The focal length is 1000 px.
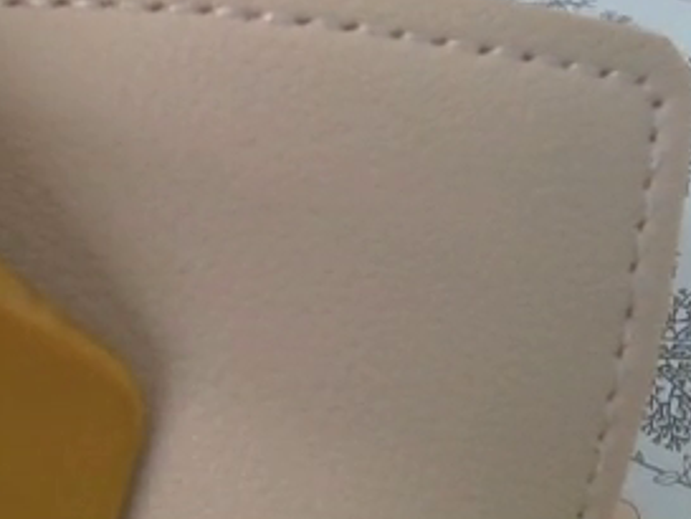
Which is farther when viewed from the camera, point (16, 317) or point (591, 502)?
point (591, 502)

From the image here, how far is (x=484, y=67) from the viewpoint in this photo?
0.212 ft

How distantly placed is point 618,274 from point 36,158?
0.04 meters

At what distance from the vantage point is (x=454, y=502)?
0.216 feet

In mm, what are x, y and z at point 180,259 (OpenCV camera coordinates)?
(-10, 0, 60)

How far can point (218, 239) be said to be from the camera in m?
0.06

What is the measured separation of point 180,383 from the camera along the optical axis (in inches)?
2.36

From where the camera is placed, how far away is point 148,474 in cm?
6.0

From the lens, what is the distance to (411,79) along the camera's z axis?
63mm

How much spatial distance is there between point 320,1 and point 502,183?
1.6cm

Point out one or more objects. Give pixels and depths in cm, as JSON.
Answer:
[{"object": "card holder", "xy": [269, 300], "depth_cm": 6.1}]

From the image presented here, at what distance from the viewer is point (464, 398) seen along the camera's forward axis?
6.5 centimetres

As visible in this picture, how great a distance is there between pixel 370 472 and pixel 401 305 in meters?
0.01

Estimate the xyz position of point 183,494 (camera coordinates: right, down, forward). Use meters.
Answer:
(-0.010, 0.014, 0.060)

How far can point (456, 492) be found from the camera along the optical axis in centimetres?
6.6
